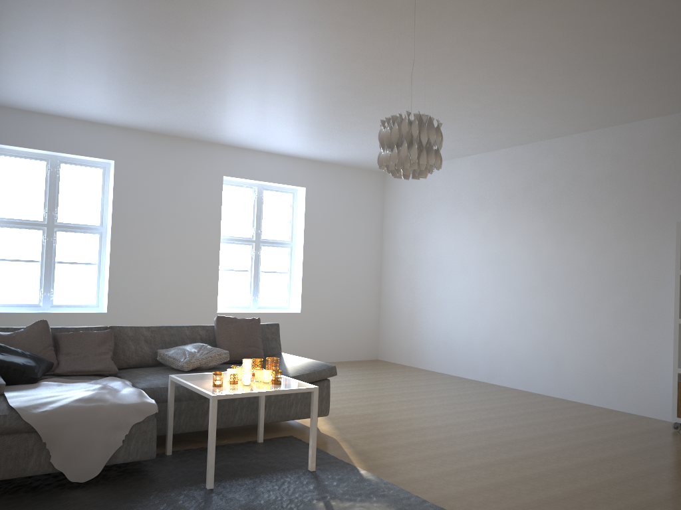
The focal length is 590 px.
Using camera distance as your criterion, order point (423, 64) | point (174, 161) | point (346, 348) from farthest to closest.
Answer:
point (346, 348) > point (174, 161) > point (423, 64)

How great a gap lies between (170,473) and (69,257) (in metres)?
4.05

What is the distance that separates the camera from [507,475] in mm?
3584

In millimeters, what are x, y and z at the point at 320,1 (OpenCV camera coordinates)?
(-116, -1551, 3477)

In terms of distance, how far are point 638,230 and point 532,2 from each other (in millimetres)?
3050

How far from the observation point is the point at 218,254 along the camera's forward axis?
7343mm

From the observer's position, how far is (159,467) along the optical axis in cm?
346

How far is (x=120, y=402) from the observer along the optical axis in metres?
3.25

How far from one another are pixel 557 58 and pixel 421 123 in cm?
169

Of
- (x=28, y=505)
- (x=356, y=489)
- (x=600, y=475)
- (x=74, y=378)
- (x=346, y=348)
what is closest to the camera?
(x=28, y=505)

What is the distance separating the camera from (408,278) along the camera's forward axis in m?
8.29

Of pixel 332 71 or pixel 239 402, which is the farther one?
pixel 332 71

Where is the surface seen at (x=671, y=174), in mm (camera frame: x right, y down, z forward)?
(3014, -821, 5373)

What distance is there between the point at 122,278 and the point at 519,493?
4.99m

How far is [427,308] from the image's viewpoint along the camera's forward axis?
795cm

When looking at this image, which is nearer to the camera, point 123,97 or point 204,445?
point 204,445

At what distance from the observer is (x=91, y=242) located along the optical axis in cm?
674

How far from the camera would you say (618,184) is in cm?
579

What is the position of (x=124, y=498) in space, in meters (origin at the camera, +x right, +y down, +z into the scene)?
(-1.09, 1.18, 2.97)

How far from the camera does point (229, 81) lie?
496 centimetres

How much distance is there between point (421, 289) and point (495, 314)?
133 centimetres

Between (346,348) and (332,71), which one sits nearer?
(332,71)

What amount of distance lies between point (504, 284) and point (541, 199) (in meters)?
1.07
